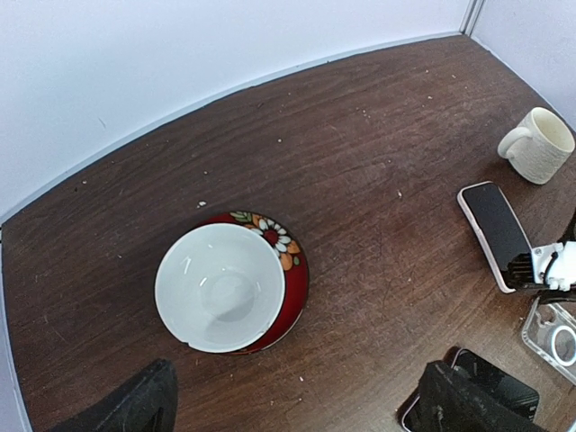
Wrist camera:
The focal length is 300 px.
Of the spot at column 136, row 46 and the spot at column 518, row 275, the spot at column 136, row 46 is higher.
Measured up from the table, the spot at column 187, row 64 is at 7 cm.
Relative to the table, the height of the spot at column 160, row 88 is 5 cm.
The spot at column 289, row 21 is 9 cm above the table.
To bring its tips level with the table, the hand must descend 21 cm.
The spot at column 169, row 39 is 12 cm above the table.
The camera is 32 cm above the table.
